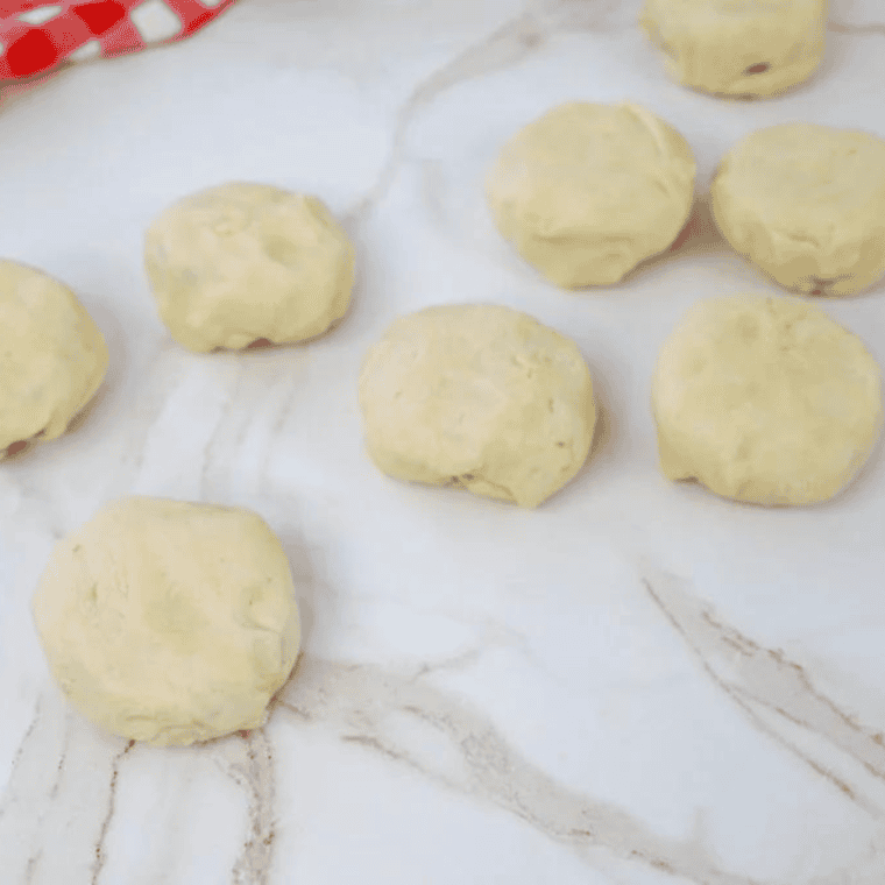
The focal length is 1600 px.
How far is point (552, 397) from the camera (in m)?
0.44
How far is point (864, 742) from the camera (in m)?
0.41
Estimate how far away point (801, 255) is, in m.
0.47
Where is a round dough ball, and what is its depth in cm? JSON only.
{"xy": [169, 618], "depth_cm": 40.5}
